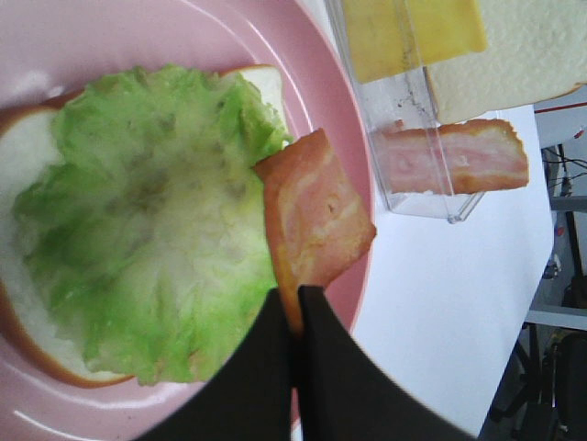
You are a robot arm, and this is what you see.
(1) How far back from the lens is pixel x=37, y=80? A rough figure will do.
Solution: Pixel x=37, y=80 lies at roughly 0.15 m from the camera.
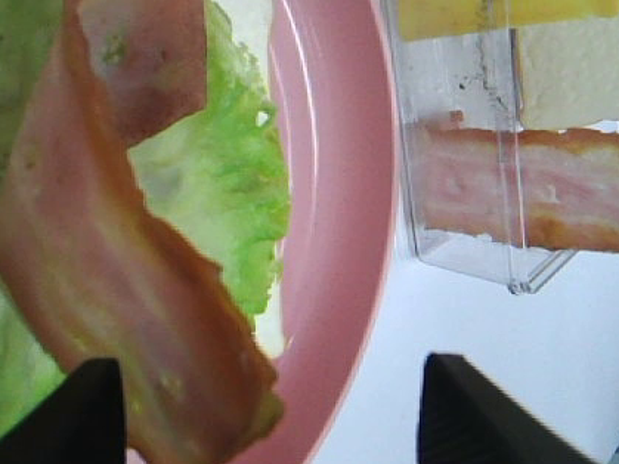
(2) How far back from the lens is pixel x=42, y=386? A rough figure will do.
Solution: Pixel x=42, y=386 lies at roughly 0.15 m from the camera.
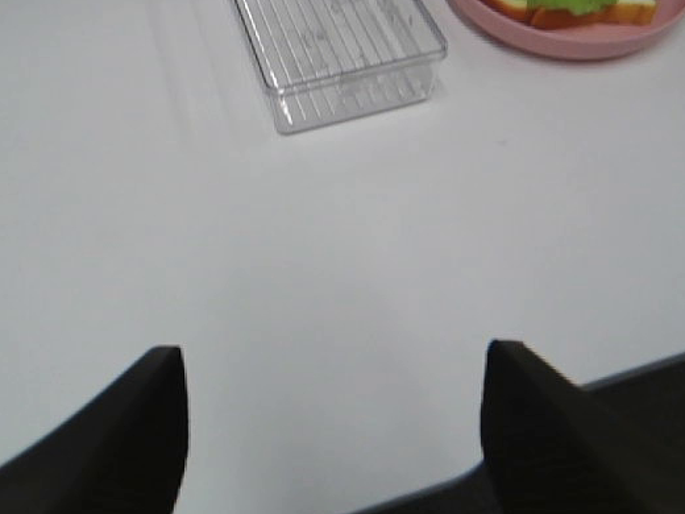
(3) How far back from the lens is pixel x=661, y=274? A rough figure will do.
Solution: Pixel x=661, y=274 lies at roughly 0.41 m from the camera.
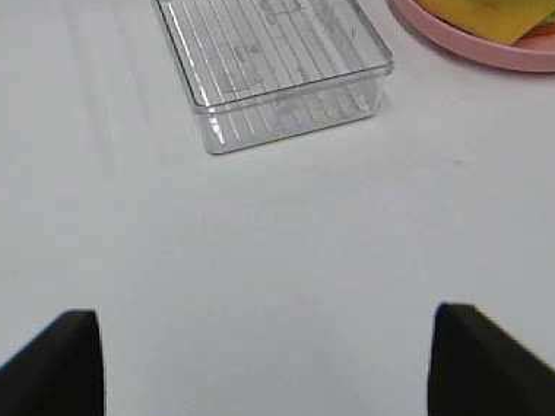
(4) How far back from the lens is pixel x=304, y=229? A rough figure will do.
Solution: Pixel x=304, y=229 lies at roughly 0.44 m from the camera.
